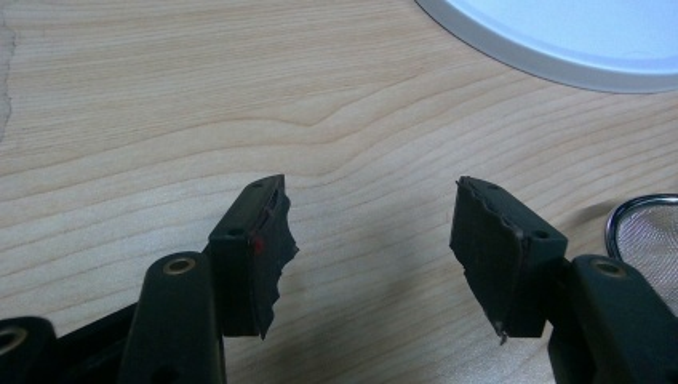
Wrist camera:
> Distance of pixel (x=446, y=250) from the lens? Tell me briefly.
In camera coordinates, pixel (x=446, y=250) has a depth of 127 millimeters.
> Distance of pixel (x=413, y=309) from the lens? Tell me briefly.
In camera coordinates, pixel (x=413, y=309) has a depth of 116 millimeters.
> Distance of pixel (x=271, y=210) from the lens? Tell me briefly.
In camera coordinates, pixel (x=271, y=210) has a depth of 84 millimeters.
